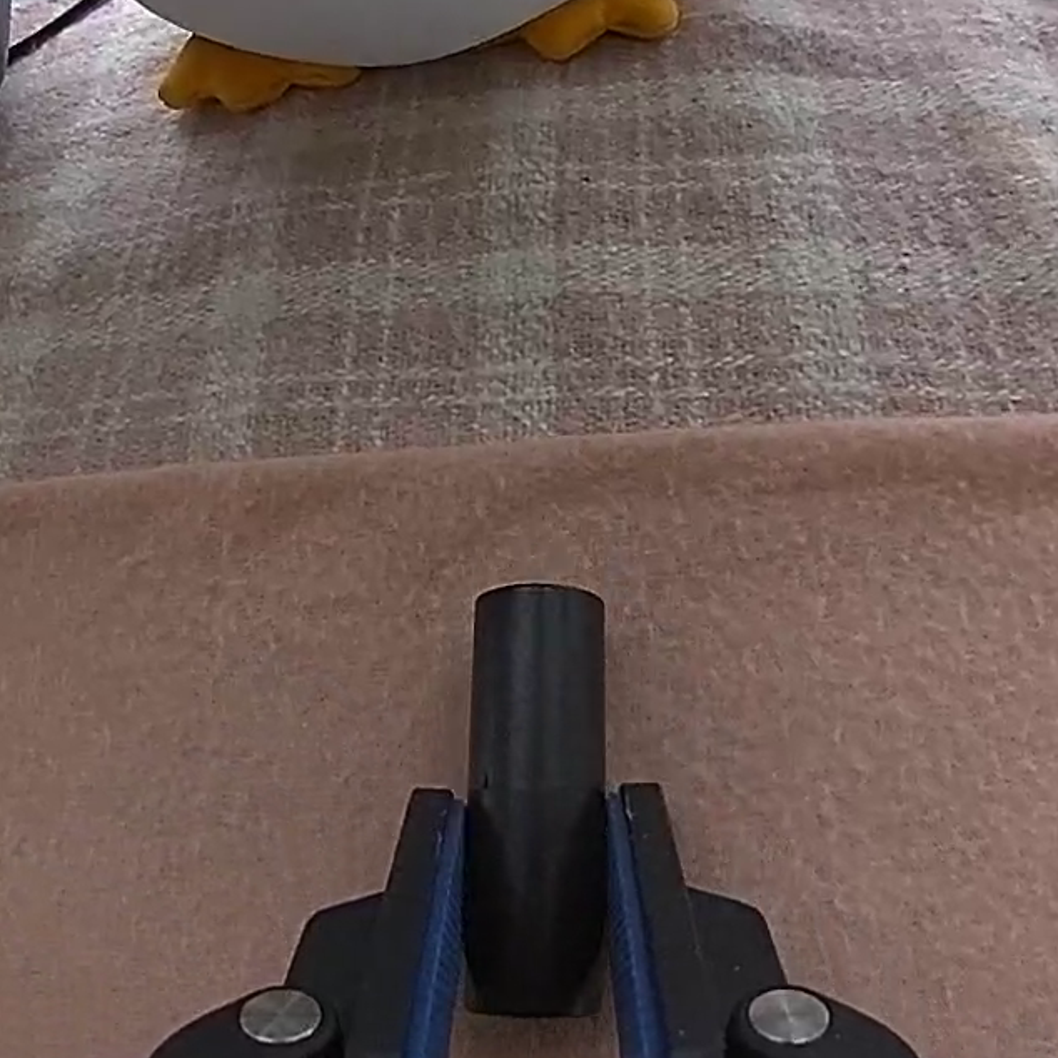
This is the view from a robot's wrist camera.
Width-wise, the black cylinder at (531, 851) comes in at 16 mm.
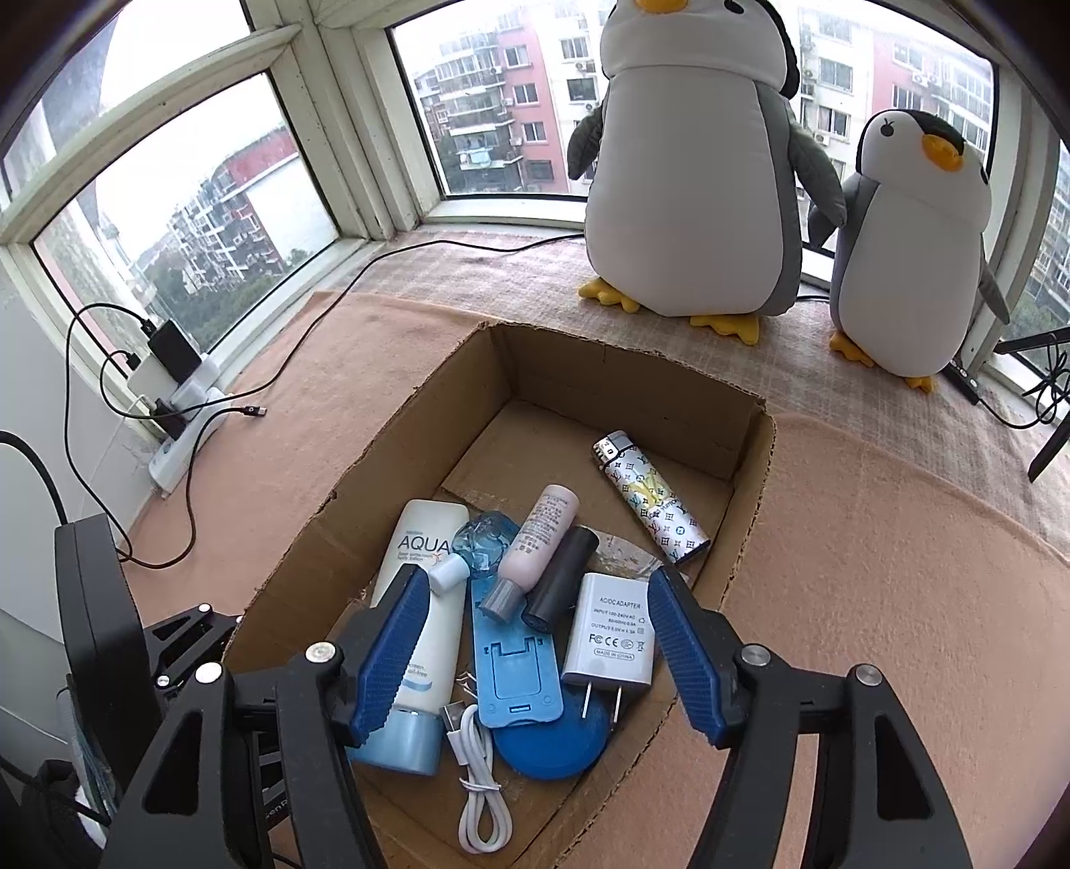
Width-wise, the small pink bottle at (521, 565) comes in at 19 mm.
